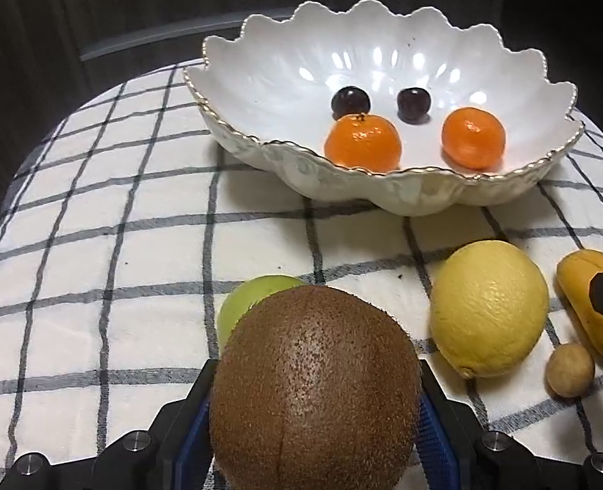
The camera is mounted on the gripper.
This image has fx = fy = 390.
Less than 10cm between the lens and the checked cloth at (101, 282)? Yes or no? no
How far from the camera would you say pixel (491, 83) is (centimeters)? 29.8cm
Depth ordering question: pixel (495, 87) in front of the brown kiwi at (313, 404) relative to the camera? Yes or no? no
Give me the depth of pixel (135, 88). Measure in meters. 0.389m
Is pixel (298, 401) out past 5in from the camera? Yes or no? no
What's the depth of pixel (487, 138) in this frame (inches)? 9.0in
